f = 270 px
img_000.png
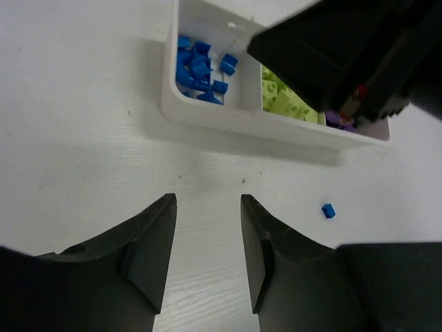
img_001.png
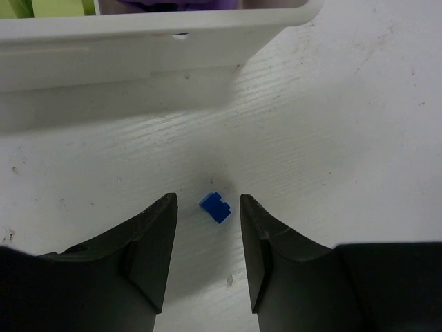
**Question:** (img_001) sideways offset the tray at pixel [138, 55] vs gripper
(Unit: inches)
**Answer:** left 1.2 in

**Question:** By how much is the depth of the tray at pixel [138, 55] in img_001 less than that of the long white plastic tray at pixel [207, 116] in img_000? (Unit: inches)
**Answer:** 4.5 in

